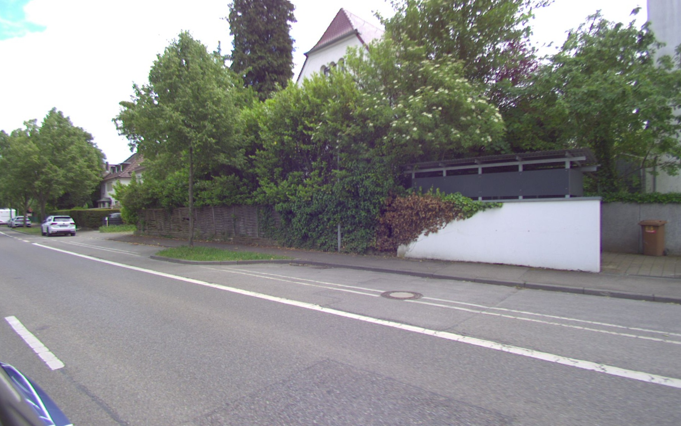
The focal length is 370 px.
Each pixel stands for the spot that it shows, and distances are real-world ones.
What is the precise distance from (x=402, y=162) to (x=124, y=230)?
2925 centimetres

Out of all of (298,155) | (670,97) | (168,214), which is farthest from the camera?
(168,214)

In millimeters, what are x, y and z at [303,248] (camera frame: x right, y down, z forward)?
(-1371, 1301, 13858)

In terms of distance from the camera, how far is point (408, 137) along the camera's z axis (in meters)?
10.4

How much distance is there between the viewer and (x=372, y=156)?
11.0 metres

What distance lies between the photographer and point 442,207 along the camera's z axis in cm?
1033

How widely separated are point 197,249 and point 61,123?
3060 cm

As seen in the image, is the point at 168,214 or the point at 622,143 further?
the point at 168,214

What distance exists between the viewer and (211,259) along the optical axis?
1210 cm

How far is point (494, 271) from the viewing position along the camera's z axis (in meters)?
8.87

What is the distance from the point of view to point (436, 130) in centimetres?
1067

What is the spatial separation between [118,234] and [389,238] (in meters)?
25.8

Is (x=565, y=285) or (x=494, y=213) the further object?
(x=494, y=213)

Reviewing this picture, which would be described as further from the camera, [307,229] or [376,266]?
[307,229]

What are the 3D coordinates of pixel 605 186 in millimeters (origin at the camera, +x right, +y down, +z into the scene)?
(7972, -771, 11419)

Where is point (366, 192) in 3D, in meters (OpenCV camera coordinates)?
(0.80, -0.62, 11.54)

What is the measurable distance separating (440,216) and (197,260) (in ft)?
25.2

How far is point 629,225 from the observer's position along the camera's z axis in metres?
10.6

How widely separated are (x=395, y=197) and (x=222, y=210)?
9.80 meters

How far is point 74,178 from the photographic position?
33053 mm

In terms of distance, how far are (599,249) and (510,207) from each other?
199 centimetres

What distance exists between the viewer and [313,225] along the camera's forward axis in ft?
44.1

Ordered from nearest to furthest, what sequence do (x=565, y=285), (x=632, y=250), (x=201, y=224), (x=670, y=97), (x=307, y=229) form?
(x=565, y=285), (x=670, y=97), (x=632, y=250), (x=307, y=229), (x=201, y=224)
